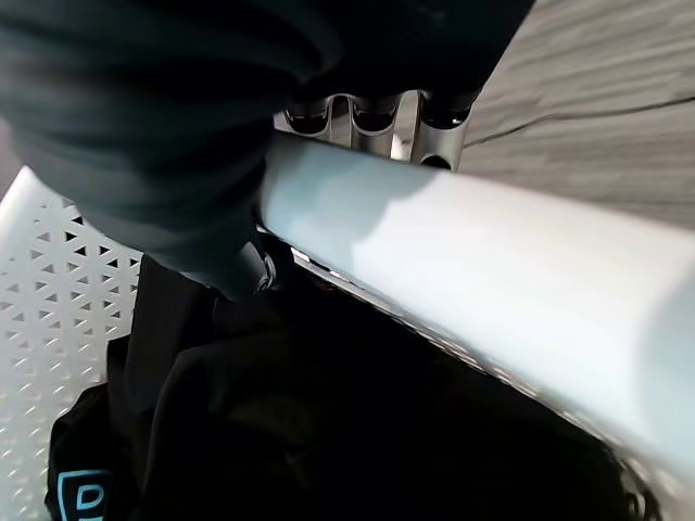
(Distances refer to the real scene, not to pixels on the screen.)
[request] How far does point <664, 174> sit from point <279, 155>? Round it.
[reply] About 37 in.
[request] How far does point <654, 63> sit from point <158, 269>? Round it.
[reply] About 46 in.
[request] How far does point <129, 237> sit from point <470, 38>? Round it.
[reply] About 3 in.
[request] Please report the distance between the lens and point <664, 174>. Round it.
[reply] About 28 in.
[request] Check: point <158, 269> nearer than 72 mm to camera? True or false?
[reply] False.
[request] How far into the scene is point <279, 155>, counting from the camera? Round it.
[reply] About 3 in.
